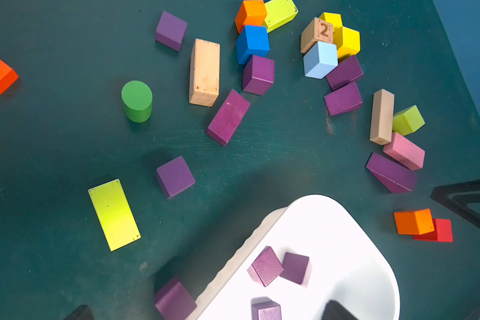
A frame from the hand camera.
How wide is the purple cube at (171, 27), for grasping purposes? Reply in plain English.
Answer:
About 3.1 cm, judging by the image.
